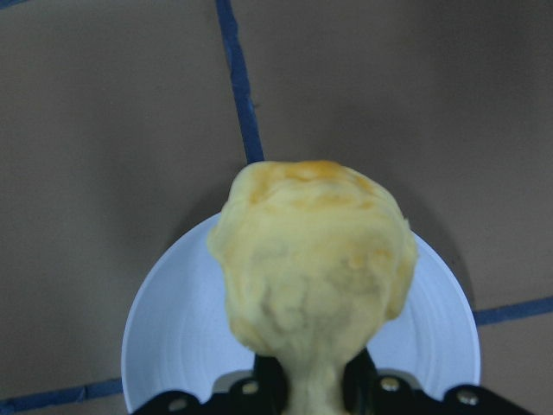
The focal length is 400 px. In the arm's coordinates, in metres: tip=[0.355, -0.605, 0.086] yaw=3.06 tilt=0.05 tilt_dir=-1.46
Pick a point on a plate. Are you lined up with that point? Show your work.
Plate: at (181, 346)
Going straight down, the gripper lands at: (307, 352)
Gap right in the image ~ -0.072 m
Gap up in the image ~ -0.030 m
Image right, in the arm's axes = (cos(yaw), sin(yaw)) = (cos(3.06), sin(3.06)) = (-0.997, 0.082)
Image up, in the arm's axes = (-sin(yaw), cos(yaw)) = (-0.082, -0.997)
Move = gap right * image right + gap up * image up = -0.072 * (-0.997, 0.082) + (-0.030) * (-0.082, -0.997) = (0.074, 0.024) m
New position = tip + move = (0.355, -0.605) + (0.074, 0.024) = (0.429, -0.581) m
Length of the move = sqrt(0.074**2 + 0.024**2) = 0.078 m
Lined up (within 0.02 m)? 0.078 >= 0.02, so no
